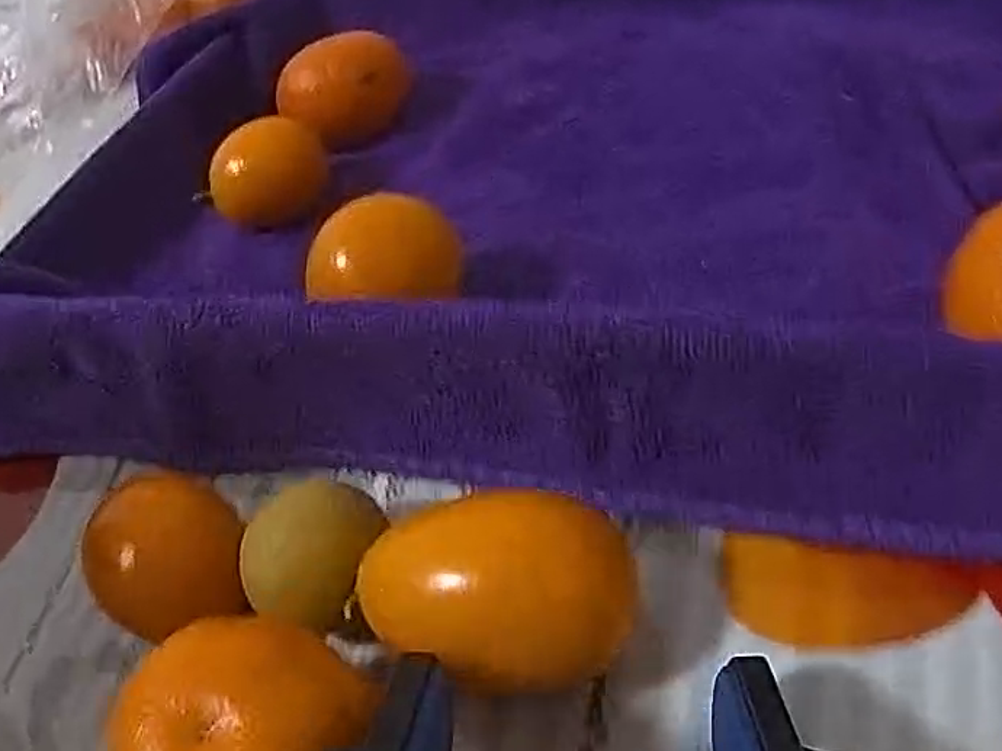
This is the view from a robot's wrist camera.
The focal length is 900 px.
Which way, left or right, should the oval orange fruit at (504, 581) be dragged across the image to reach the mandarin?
Left.
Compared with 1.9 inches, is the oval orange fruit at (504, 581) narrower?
Yes.
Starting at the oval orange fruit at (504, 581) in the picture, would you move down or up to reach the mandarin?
Down.
